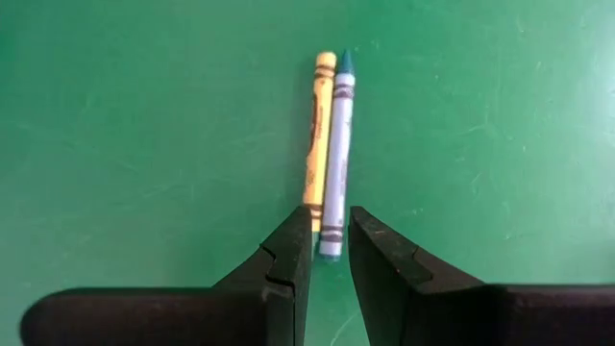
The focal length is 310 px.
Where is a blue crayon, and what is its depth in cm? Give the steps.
Pixel: (333, 212)
Edge pixels: (329, 257), (347, 51)
Apparent span = sqrt((347 - 329)^2 + (257 - 51)^2) = 207 px
Actual span: about 9.0 cm
Distance = focal length * actual span / apparent span = 310 * 9.0 / 207 = 13.5 cm
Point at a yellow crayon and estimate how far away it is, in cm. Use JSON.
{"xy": [325, 61], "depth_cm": 13.2}
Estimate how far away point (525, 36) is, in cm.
14.6
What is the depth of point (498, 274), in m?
0.13
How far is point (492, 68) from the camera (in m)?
0.14
